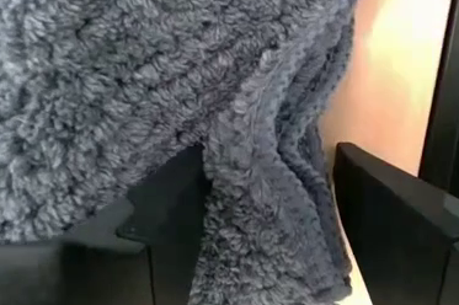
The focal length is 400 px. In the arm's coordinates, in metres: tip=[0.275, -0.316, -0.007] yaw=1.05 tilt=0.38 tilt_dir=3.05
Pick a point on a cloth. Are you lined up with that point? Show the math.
Cloth: at (96, 16)
Spot straight below the gripper: (275, 165)
Gap right in the picture ≈ -0.043 m
Gap up in the picture ≈ 0.040 m
Picture right, in the arm's axes = (cos(yaw), sin(yaw)) = (cos(1.05), sin(1.05)) = (0.498, 0.867)
Picture up, in the arm's axes = (-sin(yaw), cos(yaw)) = (-0.867, 0.498)
Move = gap right × picture right + gap up × picture up = -0.043 × (0.498, 0.867) + 0.040 × (-0.867, 0.498) = (-0.056, -0.017) m
New position = tip + move = (0.275, -0.316) + (-0.056, -0.017) = (0.219, -0.333) m
Length of the move = √((-0.056)² + (-0.017)²) = 0.059 m
Lined up (within 0.02 m)? 0.059 ≥ 0.02, so no
